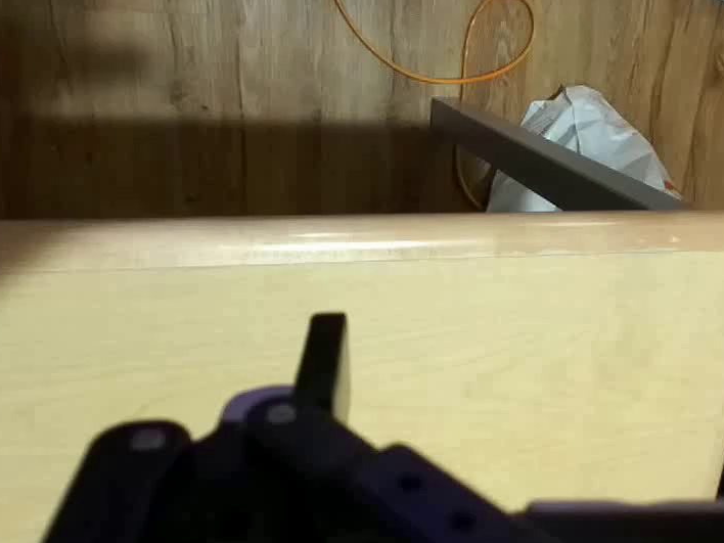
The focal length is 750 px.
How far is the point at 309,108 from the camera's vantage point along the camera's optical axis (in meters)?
1.244

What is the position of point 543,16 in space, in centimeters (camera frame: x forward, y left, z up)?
(127.8, -31.4, 44.1)

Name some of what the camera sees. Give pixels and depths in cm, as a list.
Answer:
- wood floor (247,51): 119.6 cm

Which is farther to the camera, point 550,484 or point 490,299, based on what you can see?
point 550,484

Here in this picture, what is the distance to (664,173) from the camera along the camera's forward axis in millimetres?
1360

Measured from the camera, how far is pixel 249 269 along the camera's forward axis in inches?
19.76

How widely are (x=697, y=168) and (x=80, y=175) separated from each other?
1.147 metres

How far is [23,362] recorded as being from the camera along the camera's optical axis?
1.617 feet

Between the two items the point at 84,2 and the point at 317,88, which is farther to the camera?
the point at 317,88

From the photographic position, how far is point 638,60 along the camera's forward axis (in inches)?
53.12

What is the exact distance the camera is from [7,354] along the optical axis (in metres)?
0.490

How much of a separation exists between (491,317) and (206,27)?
81.3 centimetres

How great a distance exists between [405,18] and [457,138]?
23.1 cm

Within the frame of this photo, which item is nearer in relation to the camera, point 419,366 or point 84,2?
point 419,366

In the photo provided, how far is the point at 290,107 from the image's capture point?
1.238 meters

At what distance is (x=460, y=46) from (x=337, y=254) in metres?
0.858

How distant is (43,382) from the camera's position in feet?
1.642

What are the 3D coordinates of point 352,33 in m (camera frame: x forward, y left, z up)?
(1.217, 0.015, 0.386)
